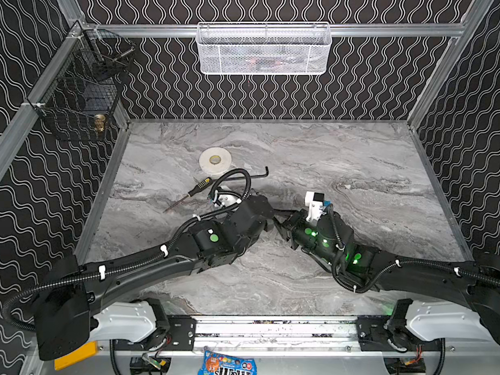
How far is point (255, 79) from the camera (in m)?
1.124
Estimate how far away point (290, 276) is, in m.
0.851
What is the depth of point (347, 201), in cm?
100.3
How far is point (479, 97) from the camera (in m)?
0.894
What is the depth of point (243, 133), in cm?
118.9
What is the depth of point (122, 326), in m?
0.551
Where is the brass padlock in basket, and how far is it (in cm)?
(98, 117), 82.6 cm
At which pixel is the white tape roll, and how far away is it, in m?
(213, 161), 1.092 m
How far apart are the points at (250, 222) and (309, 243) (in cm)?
19.2
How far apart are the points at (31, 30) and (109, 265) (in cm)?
65.4
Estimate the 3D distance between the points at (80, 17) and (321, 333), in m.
1.116
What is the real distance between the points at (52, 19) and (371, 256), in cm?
100.1
